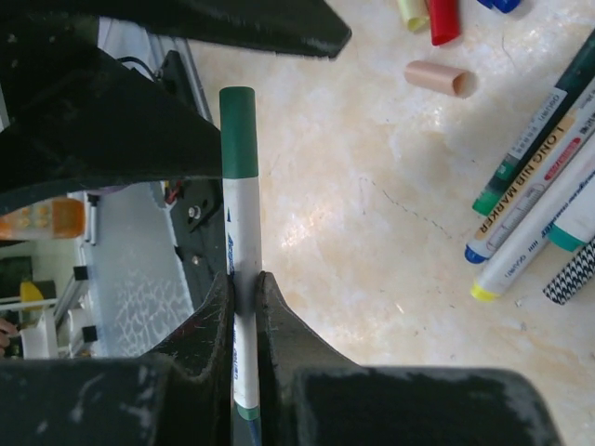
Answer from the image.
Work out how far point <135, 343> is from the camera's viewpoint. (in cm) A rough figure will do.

55

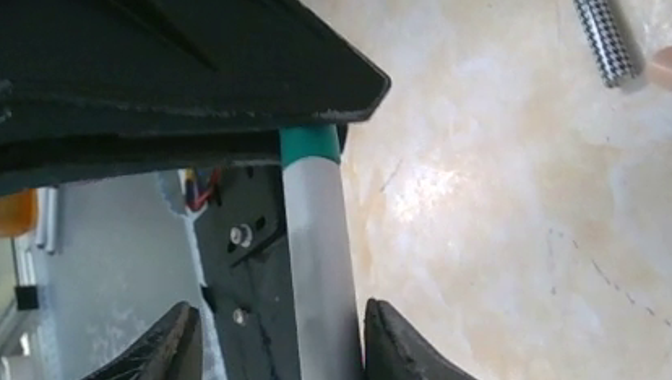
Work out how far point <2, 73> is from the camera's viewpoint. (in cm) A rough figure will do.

12

